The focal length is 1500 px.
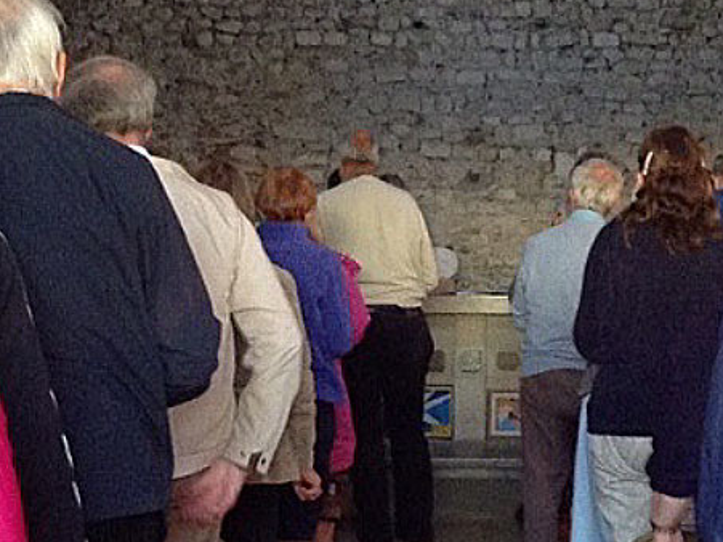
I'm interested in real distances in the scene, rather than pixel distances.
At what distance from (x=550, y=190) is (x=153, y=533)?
8.25 meters

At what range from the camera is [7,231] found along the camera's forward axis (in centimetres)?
229

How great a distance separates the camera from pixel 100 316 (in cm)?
234

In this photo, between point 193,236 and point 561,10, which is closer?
point 193,236

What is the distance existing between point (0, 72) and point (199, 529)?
1.03m

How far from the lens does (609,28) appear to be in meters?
10.4

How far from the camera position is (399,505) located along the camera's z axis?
5.57m

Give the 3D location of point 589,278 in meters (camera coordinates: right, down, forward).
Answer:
(0.58, 0.02, 3.80)

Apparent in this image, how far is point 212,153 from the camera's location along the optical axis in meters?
4.01

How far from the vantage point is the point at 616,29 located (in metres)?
10.4

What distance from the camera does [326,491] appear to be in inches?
185

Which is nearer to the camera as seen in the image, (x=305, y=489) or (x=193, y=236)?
(x=193, y=236)

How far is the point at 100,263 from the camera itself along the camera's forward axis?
2.35m

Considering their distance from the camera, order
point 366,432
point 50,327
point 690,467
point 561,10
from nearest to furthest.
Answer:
point 50,327 < point 690,467 < point 366,432 < point 561,10

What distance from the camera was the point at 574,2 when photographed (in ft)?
34.2

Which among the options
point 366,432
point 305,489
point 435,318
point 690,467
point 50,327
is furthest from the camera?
point 435,318

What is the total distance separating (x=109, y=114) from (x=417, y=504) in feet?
10.1

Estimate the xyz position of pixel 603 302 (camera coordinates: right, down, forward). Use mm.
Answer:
(601, 77, 3727)

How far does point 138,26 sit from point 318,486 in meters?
7.33

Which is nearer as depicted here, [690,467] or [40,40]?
[40,40]

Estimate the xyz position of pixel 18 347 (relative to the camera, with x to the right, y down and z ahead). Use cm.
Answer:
(-41, 9, 180)

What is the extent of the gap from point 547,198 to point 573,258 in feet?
19.5

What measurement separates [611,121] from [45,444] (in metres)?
8.98
